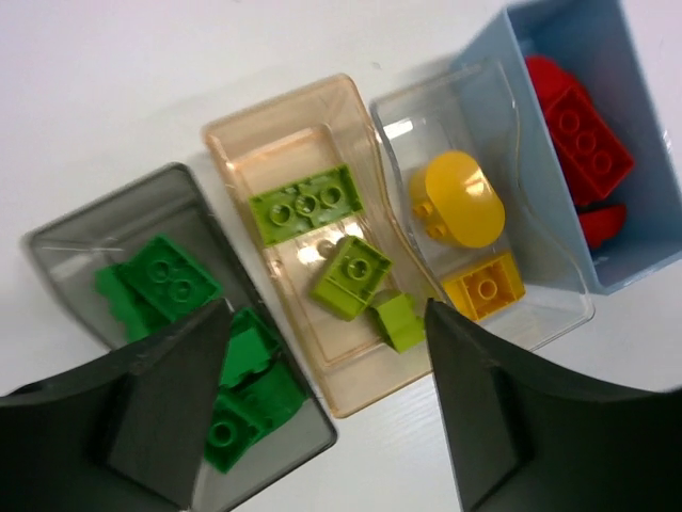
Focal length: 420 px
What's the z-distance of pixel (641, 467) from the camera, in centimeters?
4.7cm.
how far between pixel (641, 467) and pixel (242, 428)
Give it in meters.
0.211m.
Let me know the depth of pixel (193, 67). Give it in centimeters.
26.0cm.
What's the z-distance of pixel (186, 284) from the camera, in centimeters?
23.8cm.
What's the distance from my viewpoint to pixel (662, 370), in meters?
0.320m.
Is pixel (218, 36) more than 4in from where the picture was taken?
Yes.
